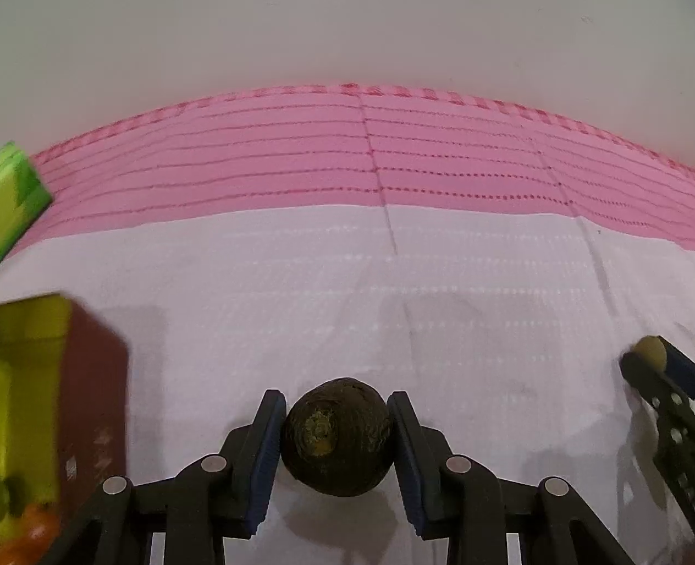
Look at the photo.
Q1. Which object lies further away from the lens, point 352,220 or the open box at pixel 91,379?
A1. It's point 352,220.

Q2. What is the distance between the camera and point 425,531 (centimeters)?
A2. Point 425,531 sits about 5.8 centimeters away.

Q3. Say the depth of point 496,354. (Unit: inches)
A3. Close to 5.3 inches.

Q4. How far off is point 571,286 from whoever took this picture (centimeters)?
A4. Around 15.1 centimeters.

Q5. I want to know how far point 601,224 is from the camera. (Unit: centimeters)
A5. Roughly 17.3 centimeters from the viewpoint.

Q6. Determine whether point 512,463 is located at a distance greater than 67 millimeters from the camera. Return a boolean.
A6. True

